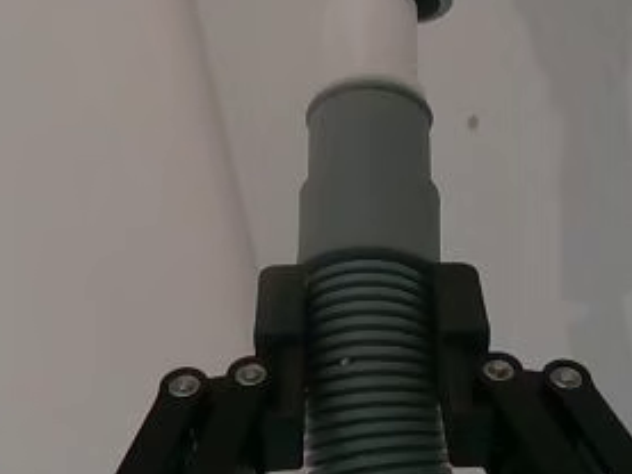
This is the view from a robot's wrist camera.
Q: Range to the ribbed hose near 368,386?
A: 15.5 cm.
Q: How far off is the spot at pixel 569,185 from whoever took this picture?
A: 27.6 cm.
Q: Not the pixel distance, the real one: how far is the ribbed hose near 368,386 from the spot at pixel 53,431?
A: 27.3 cm.
Q: How far does the camera sit from the spot at pixel 204,96?
A: 46.2 cm.
